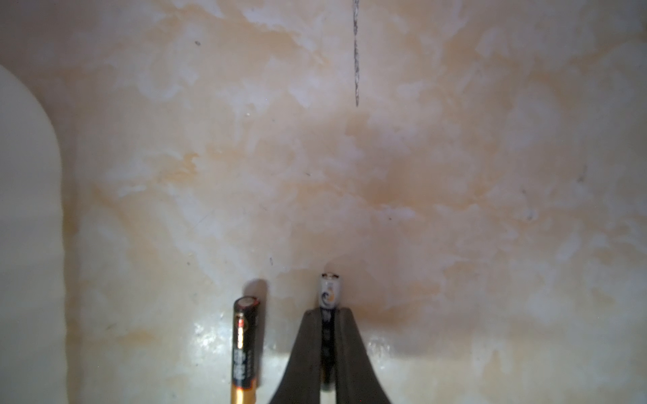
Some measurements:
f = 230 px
Estimate depth: the point at (470, 214).

Around 3.9 inches.

Estimate depth: the point at (407, 299).

Around 4.0 inches.

Estimate depth: the point at (456, 22).

Around 3.8 inches.

Estimate depth: the point at (409, 302).

Around 4.0 inches.

Estimate depth: the point at (591, 367).

Around 4.1 inches.

